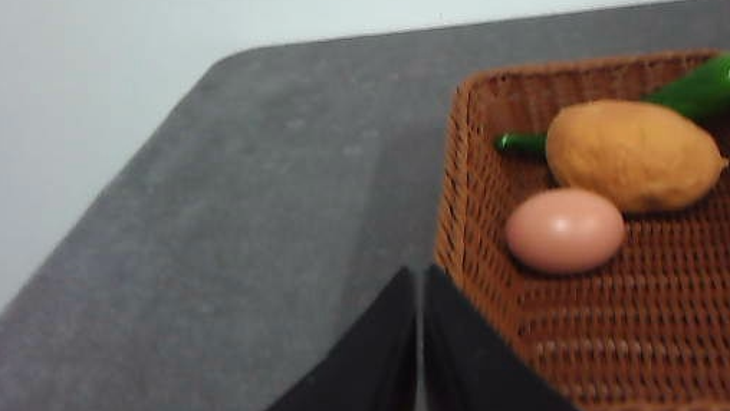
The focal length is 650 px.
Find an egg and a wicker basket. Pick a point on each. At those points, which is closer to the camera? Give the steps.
Egg: at (564, 229), depth ≈ 31.7 cm
Wicker basket: at (717, 342), depth ≈ 28.7 cm
Depths: 28.7 < 31.7
Answer: wicker basket
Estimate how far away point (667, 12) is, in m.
0.686
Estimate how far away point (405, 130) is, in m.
0.528
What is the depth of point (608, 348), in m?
0.291
